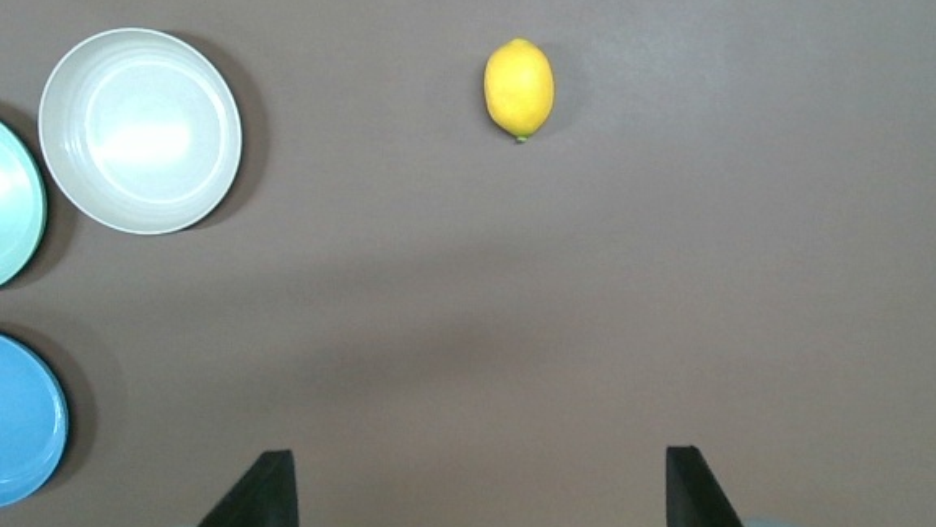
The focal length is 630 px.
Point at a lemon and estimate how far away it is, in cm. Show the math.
Location: (517, 74)
Edges: (519, 38), (519, 140)
Apparent span = 140 - 38 = 102 px
Real span: about 9.2 cm
Depth = focal length * real span / apparent span = 630 * 9.2 / 102 = 56.8 cm
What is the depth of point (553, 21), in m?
0.607
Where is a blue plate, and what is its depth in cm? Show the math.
Location: (34, 415)
Edges: (34, 353), (34, 492)
Apparent span = 492 - 353 = 139 px
Real span: about 14.7 cm
Depth = focal length * real span / apparent span = 630 * 14.7 / 139 = 66.6 cm
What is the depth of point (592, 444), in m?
0.659
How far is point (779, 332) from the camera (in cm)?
64.0
